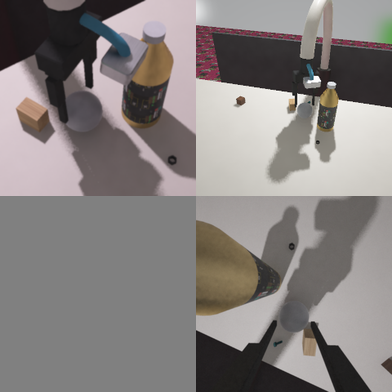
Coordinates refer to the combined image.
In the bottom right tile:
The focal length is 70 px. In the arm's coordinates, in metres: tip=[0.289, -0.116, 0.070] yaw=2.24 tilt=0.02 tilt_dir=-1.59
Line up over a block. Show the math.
Block: pixel (309, 343)
Spot straight below the gripper: (294, 313)
Gap right in the image ≈ 0.035 m
Gap up in the image ≈ -0.053 m
Image right, in the arm's axes = (cos(yaw), sin(yaw)) = (cos(2.24), sin(2.24)) = (-0.620, 0.784)
Image up, in the arm's axes = (-sin(yaw), cos(yaw)) = (-0.784, -0.620)
Move = gap right · image right + gap up · image up = 0.035 · (-0.620, 0.784) + (-0.053) · (-0.784, -0.620) = (0.020, 0.060) m
Goal = tip + move = (0.289, -0.116) + (0.020, 0.060) = (0.309, -0.056) m
Distance to move = √(0.020² + 0.060²) = 0.063 m
Lined up before the move (within 0.02 m)? 0.063 ≥ 0.02, so no
